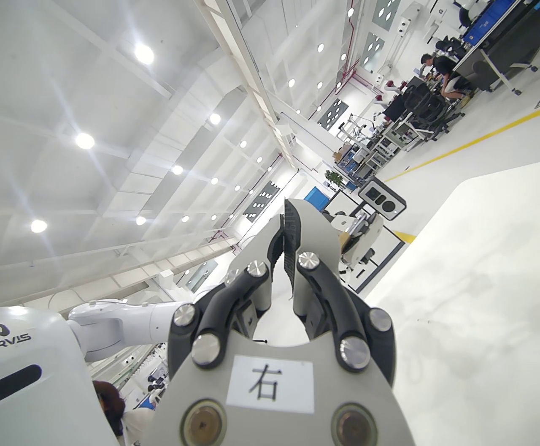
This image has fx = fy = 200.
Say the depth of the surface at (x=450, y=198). About 0.50 m.
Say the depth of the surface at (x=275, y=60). About 3.80 m.
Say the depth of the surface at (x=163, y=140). About 3.13 m.
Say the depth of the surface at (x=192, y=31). About 2.44 m.
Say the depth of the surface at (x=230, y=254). About 6.58 m.
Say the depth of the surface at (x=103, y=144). About 2.53 m.
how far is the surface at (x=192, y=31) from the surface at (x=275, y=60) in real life About 1.83 m.
